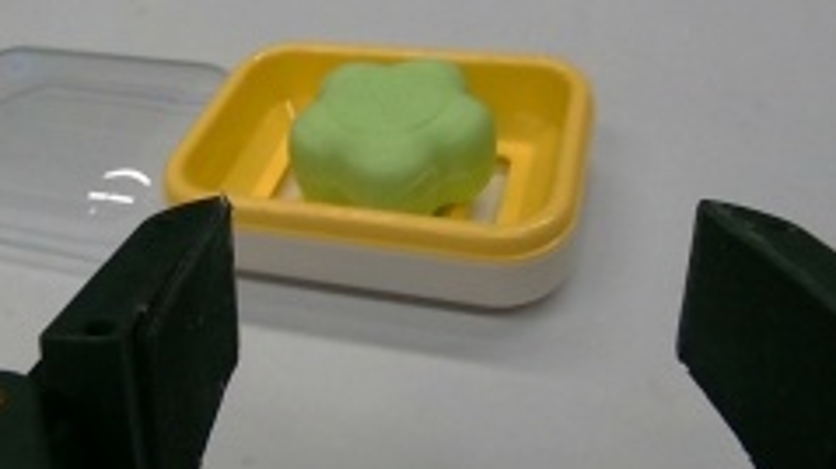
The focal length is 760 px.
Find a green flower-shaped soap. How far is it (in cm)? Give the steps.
Pixel: (393, 145)
Opposite edges: (292, 136), (494, 136)
Size in the image = 494 − 292 = 202 px
Real size ≈ 6.2 cm
Depth = focal length × real size / size in the image = 760 × 6.2 / 202 = 23.3 cm
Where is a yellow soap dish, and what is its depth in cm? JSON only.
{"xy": [480, 253], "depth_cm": 20.9}
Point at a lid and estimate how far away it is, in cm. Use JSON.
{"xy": [22, 166], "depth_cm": 31.1}
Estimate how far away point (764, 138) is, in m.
0.278
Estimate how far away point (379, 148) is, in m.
0.223
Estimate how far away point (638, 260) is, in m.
0.241
